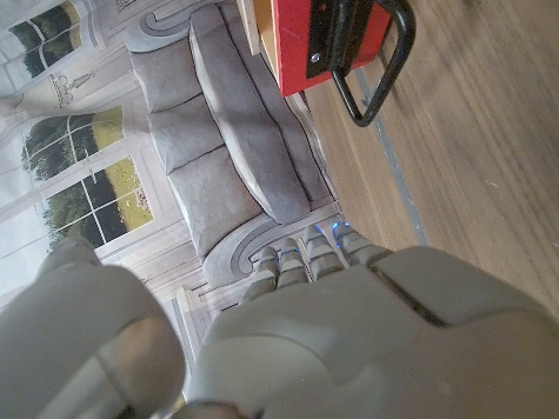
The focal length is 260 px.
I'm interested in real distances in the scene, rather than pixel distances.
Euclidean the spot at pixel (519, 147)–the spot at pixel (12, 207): 858mm.
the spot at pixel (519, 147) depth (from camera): 150mm.
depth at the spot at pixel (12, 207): 550mm.
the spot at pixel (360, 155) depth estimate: 367mm.
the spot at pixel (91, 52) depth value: 655mm.
